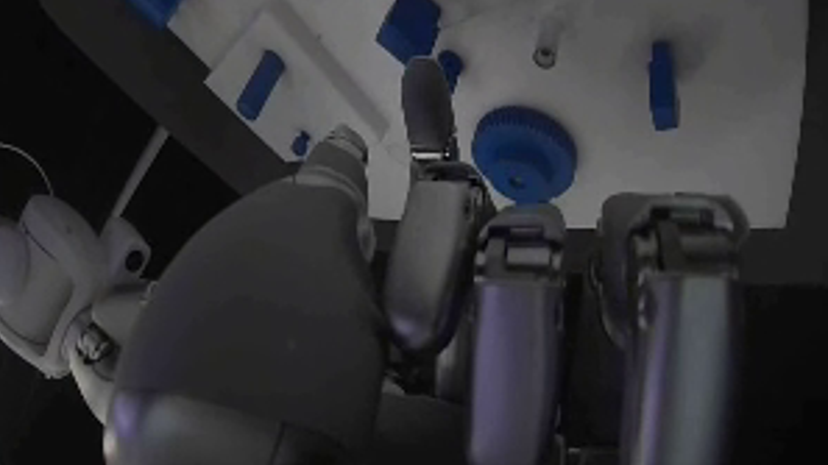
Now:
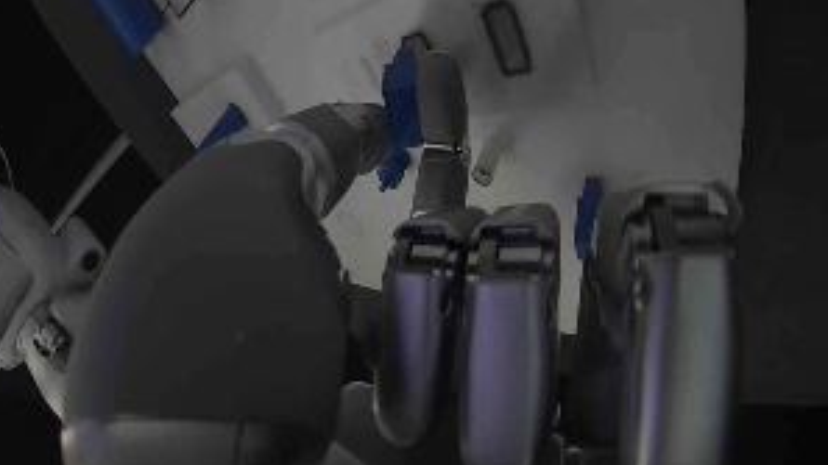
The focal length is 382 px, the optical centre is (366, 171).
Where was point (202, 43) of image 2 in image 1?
out of view
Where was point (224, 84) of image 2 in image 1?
[256, 32]
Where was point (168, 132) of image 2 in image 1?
[204, 106]
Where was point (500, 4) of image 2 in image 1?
out of view
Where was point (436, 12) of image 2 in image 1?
out of view
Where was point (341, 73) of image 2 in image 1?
out of view
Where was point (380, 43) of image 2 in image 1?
out of view
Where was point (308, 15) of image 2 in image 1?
out of view
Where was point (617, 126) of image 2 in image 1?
out of view
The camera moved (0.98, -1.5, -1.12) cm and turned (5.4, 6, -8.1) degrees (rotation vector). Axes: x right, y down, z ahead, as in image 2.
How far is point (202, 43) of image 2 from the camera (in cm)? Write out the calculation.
Match in image 1: out of view, so can't triangulate
Depth ≈ 24.7 cm
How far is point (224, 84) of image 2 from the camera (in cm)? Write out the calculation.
Match in image 1: (256, 32)
Lens distortion: too large to triangulate
Depth ≈ 23.9 cm
